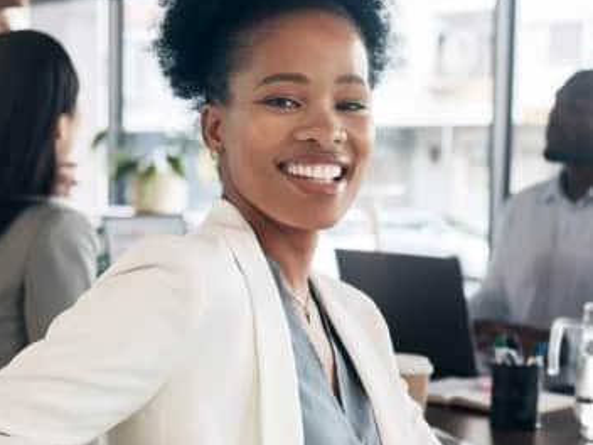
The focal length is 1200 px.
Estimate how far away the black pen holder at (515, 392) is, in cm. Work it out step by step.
Opposite edges: (515, 364), (515, 431)
True size ≈ 10.4 cm
Size in the image = 431 - 364 = 67 px
Distance = focal length × true size / size in the image = 1200 × 10.4 / 67 = 186.3 cm
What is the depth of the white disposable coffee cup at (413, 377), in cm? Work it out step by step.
Opposite edges: (408, 354), (423, 410)
True size ≈ 8.3 cm
Size in the image = √((423 - 408)² + (410 - 354)²) = 58 px
Distance = focal length × true size / size in the image = 1200 × 8.3 / 58 = 171.7 cm
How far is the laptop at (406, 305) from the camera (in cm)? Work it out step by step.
Opposite edges: (339, 276), (463, 277)
True size ≈ 22.5 cm
Size in the image = √((463 - 339)² + (277 - 276)²) = 124 px
Distance = focal length × true size / size in the image = 1200 × 22.5 / 124 = 217.7 cm
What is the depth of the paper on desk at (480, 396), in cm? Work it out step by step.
Opposite edges: (427, 396), (574, 397)
True size ≈ 24.9 cm
Size in the image = √((574 - 427)² + (397 - 396)²) = 147 px
Distance = focal length × true size / size in the image = 1200 × 24.9 / 147 = 203.3 cm
